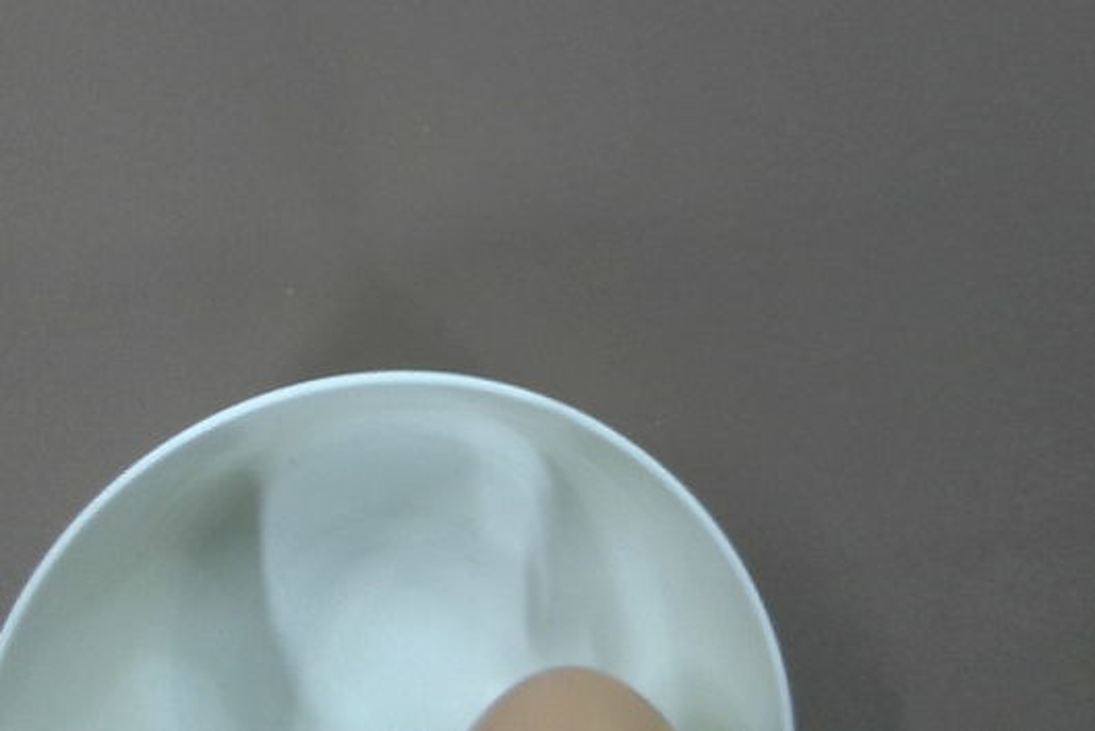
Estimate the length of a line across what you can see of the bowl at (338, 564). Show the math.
Real span ≈ 11.2 cm
Opposite edges: (38, 566), (742, 566)
Apparent span = 742 - 38 = 704 px
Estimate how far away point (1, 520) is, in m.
0.178
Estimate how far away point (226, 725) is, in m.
0.168
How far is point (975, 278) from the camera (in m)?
0.192
